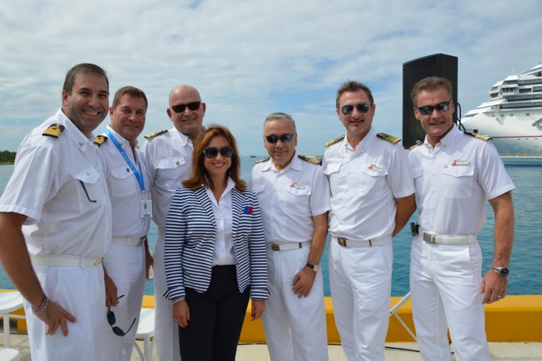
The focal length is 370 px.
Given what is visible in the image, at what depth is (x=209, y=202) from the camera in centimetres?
227

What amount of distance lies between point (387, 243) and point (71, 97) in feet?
7.07

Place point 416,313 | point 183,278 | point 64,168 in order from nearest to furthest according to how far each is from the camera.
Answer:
point 64,168, point 183,278, point 416,313

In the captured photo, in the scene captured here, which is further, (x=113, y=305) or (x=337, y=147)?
(x=337, y=147)

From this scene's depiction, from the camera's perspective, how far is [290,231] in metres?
2.52

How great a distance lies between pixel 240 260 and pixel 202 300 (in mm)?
319

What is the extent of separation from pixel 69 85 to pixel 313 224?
1.73m

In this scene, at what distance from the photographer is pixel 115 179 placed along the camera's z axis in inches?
96.4

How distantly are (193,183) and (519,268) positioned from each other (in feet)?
35.1

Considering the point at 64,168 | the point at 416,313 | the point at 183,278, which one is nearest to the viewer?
the point at 64,168

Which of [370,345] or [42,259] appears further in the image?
[370,345]

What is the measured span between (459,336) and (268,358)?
1.58 meters

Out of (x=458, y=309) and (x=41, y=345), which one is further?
(x=458, y=309)

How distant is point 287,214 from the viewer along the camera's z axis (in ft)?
8.30

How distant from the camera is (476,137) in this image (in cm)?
253

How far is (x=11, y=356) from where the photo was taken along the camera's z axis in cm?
211

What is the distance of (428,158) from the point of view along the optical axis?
8.68 feet

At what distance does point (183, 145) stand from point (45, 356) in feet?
5.33

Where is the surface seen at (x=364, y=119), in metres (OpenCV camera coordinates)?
(0.67, -0.44, 2.63)

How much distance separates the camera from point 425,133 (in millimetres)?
3877

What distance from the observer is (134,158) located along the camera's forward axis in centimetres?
268

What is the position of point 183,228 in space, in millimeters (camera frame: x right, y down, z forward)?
(-526, 290, 2217)

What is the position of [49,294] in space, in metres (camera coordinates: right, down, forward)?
(-1.07, 0.55, 1.78)
